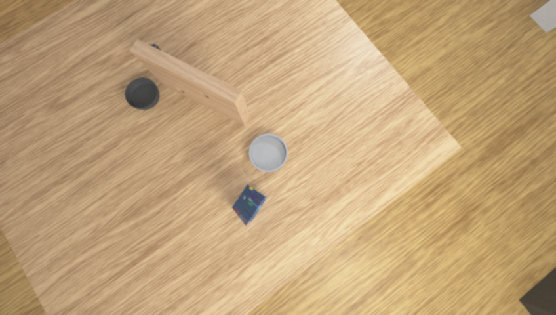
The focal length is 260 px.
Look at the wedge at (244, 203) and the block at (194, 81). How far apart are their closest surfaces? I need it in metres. approximately 0.109 meters
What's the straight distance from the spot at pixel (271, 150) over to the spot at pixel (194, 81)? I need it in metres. approximately 0.177 meters
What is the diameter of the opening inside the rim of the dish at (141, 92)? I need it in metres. approximately 0.057 meters
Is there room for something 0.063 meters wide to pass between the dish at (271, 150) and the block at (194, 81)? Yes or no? no
